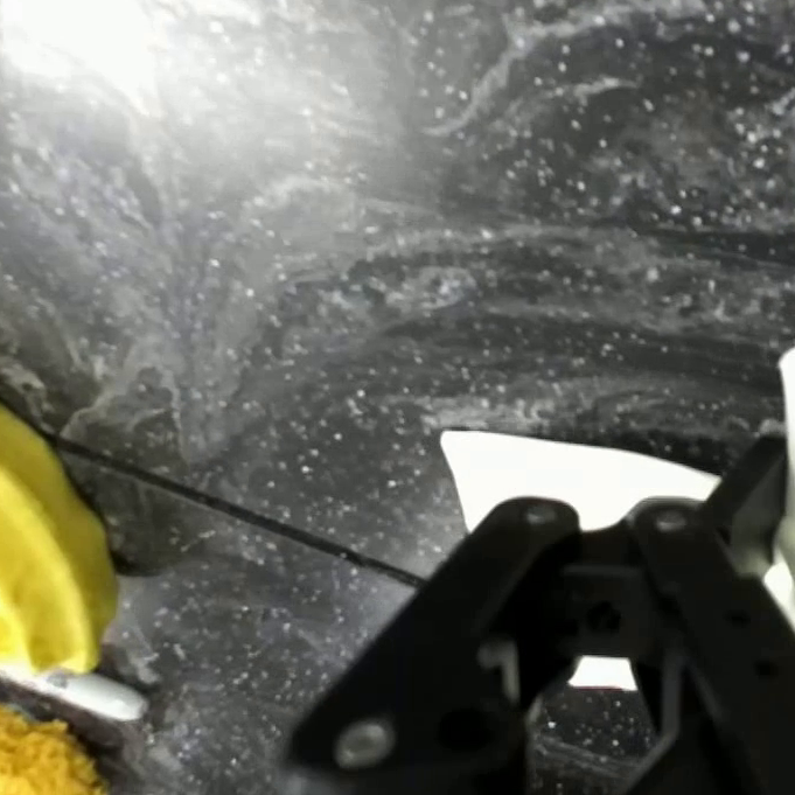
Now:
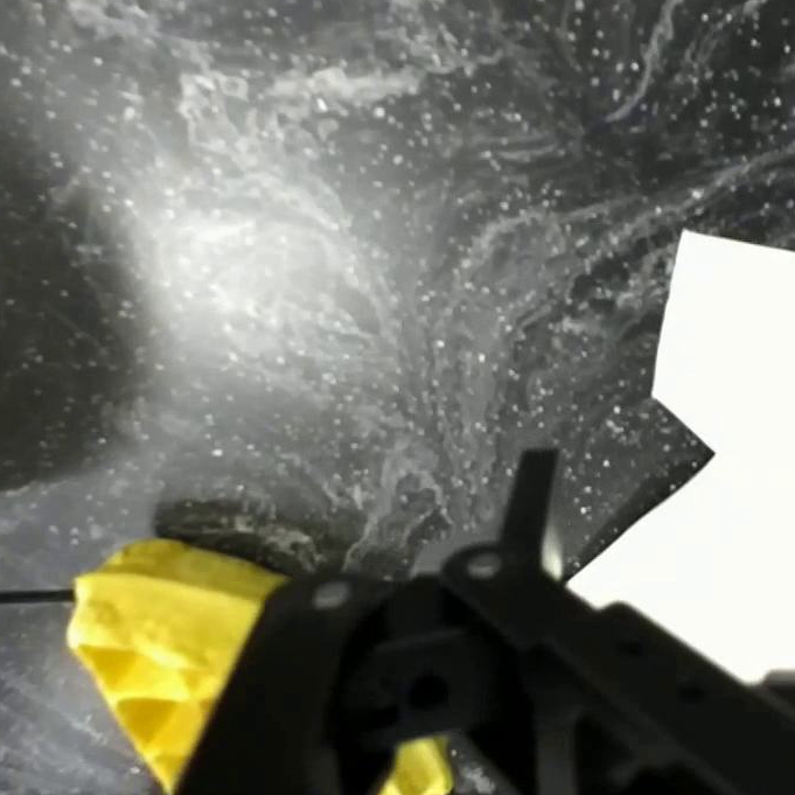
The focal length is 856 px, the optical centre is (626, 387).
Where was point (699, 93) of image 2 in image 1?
[514, 146]
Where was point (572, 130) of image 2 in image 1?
[391, 126]
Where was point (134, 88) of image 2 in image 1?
out of view
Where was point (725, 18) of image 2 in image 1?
[556, 90]
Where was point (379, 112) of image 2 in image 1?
[216, 27]
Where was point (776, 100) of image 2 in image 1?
[580, 184]
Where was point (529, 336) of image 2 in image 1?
[299, 293]
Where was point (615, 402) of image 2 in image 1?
[361, 386]
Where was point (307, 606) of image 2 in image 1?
on the gripper
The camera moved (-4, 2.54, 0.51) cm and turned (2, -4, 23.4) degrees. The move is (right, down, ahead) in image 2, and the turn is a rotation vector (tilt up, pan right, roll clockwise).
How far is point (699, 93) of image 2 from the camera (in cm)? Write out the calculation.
In image 1: (514, 146)
Lens distortion: small
Without the rotation = (514, 146) rotated by (-2, 4, -23.4) degrees = (495, 230)
Shift in x = 495 - 699 = -204 px
Pixels from centre = 495 - 626 = -131 px
Depth = (focal length * move right - pixels from centre * move ahead) / shift = (856 * (-4) - (-131) * 0.51) / (-204) = (-3424 - (-66.81)) / (-204) = -3357.19 / (-204) = 16.5 cm
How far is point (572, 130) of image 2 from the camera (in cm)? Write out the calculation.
In image 1: (391, 126)
Lens distortion: small
Without the rotation = (391, 126) rotated by (-2, 4, -23.4) degrees = (379, 262)
Shift in x = 379 - 572 = -193 px
Pixels from centre = 379 - 626 = -247 px
Depth = (focal length * move right - pixels from centre * move ahead) / shift = (856 * (-4) - (-247) * 0.51) / (-193) = (-3424 - (-125.97)) / (-193) = -3298.03 / (-193) = 17.1 cm
